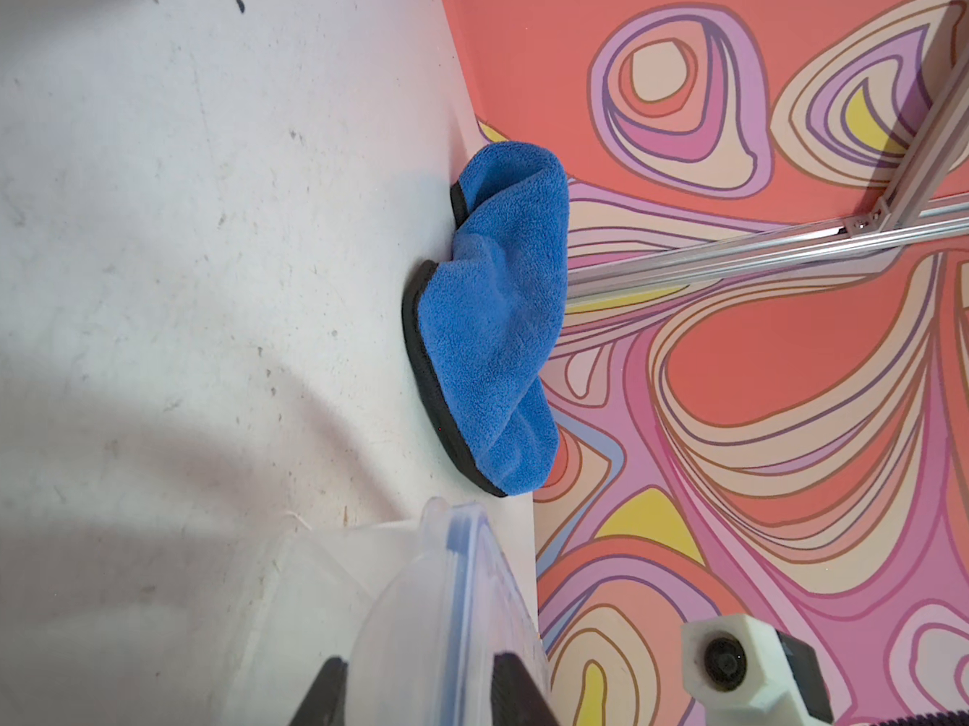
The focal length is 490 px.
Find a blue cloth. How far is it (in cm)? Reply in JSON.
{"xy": [492, 300], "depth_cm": 30.8}
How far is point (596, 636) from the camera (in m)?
0.551
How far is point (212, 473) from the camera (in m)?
0.115
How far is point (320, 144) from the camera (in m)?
0.177
